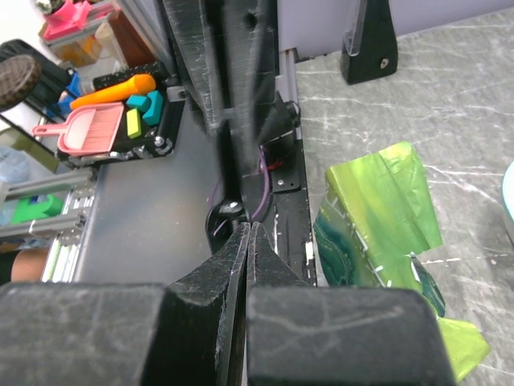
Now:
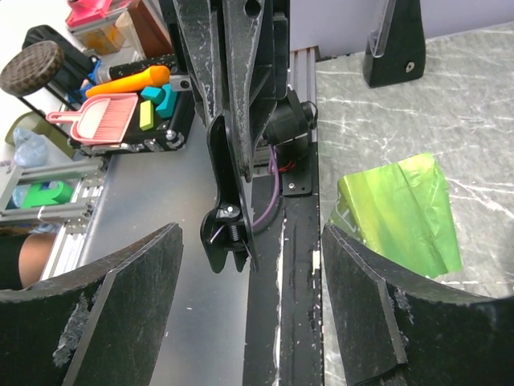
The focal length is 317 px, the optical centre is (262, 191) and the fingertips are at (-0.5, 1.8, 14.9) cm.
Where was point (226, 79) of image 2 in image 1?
[226, 87]
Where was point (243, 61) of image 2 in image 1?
[243, 70]
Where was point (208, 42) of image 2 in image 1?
[203, 54]
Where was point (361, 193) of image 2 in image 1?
[347, 181]
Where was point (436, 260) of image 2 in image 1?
[419, 239]
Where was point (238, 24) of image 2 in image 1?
[236, 37]
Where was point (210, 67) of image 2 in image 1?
[207, 77]
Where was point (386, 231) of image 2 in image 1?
[373, 214]
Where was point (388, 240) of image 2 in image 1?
[375, 222]
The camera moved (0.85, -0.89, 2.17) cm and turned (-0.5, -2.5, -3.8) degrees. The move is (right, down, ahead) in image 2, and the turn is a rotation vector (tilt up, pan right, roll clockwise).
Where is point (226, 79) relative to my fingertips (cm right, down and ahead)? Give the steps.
In image 1: (226, 87)
Lens distortion: small
Corrected for the turn = (226, 87) rotated by (0.5, 2.5, 3.8) degrees = (247, 83)
Parallax in x = 247 - 226 = 21 px
Pixels from centre = 247 - 262 = -15 px
Depth = (focal length * move right - pixels from centre * move ahead) / parallax = (317 * 0.85 - (-15) * 2.17) / 21 = (269.45 - (-32.55)) / 21 = 302 / 21 = 14.4 cm
Right of the camera = (x - centre x) * depth / focal length = (226 - 262) * 14.4 / 317 = -1.6 cm
Down from the camera = (y - centre y) * depth / focal length = (79 - 191) * 14.4 / 317 = -5.1 cm
From the fingertips = (right, down, depth) - fingertips = (-1.6, -5.1, 14.4) - (-0.5, 1.8, 14.9) = (-1.1, -6.9, -0.5) cm
If I closed now, would that point be between the fingertips? no
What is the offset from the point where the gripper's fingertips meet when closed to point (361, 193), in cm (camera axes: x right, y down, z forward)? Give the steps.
In image 1: (347, 181)
Lens distortion: small
Corrected for the turn = (347, 181) rotated by (0.5, 2.5, 3.8) degrees = (363, 184)
Parallax in y = 184 - 193 = -9 px, too small to triangulate
Depth by eye ~ 32.5 cm
Right of the camera = (x - centre x) * depth / focal length = (361 - 262) * 32.5 / 317 = 10.1 cm
Down from the camera = (y - centre y) * depth / focal length = (193 - 191) * 32.5 / 317 = 0.2 cm
From the fingertips = (right, down, depth) - fingertips = (10.1, 0.2, 32.5) - (-0.5, 1.8, 14.9) = (10.6, -1.6, 17.6) cm
If I closed now, would that point be between the fingertips? no
